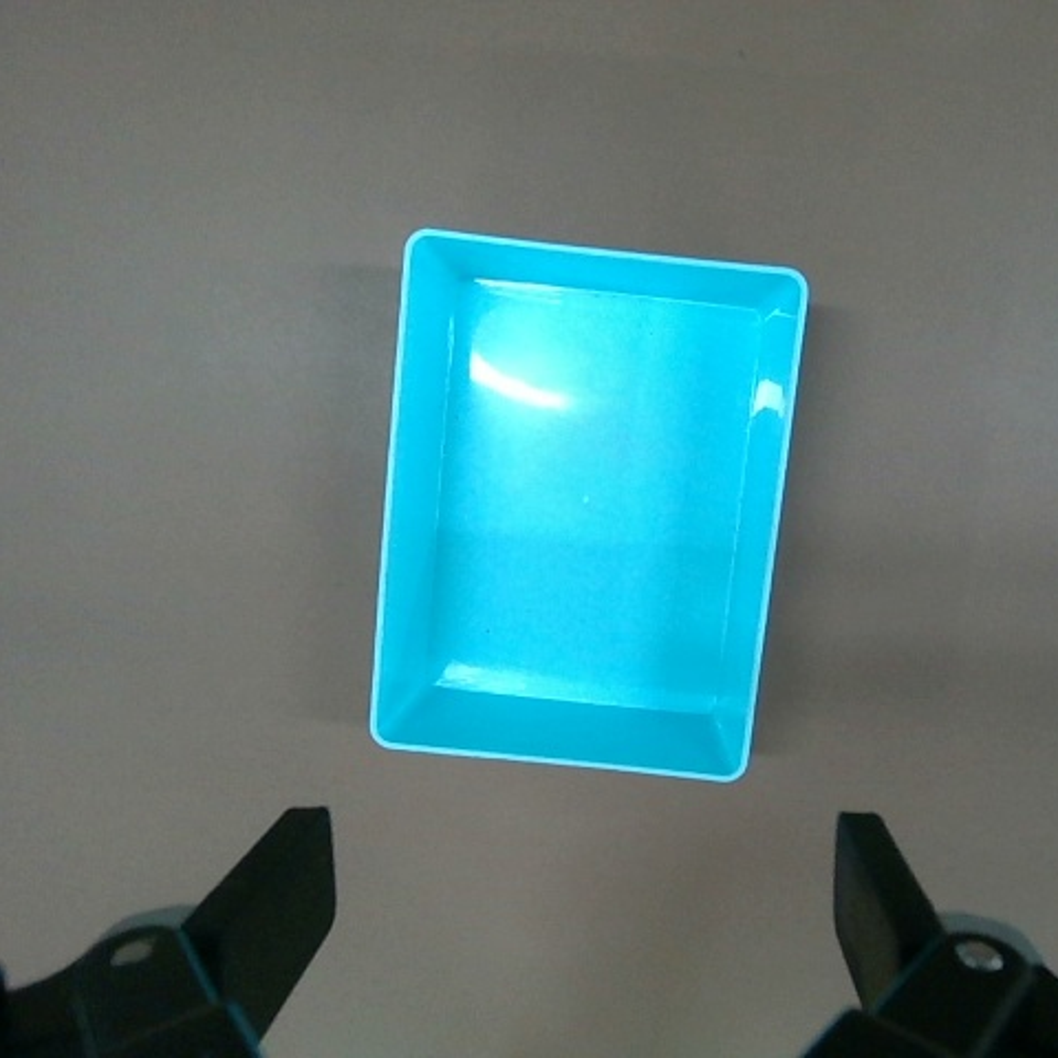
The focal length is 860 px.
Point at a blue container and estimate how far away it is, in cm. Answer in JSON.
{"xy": [589, 430], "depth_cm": 61.6}
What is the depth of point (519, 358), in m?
0.61
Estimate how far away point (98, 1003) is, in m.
0.10
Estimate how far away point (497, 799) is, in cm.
64.8
